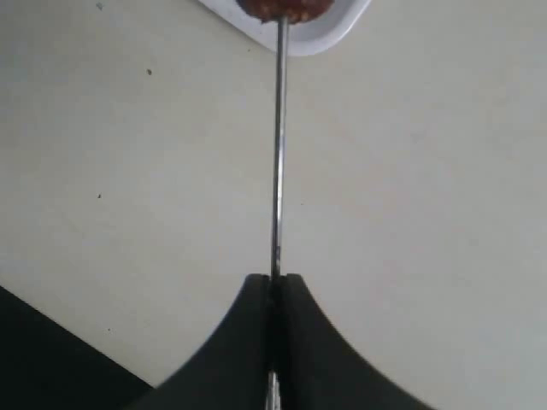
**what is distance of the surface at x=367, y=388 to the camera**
around 6.7 centimeters

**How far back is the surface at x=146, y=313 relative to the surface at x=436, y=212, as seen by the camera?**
around 3.9 centimeters

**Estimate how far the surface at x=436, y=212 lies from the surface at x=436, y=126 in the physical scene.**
around 4.5 centimeters

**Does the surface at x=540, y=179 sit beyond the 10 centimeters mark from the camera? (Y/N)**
Y

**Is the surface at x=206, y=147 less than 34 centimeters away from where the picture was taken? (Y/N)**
Y

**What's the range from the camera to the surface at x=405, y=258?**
around 23.0 centimeters

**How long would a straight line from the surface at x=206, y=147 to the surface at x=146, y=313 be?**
around 11.1 centimeters

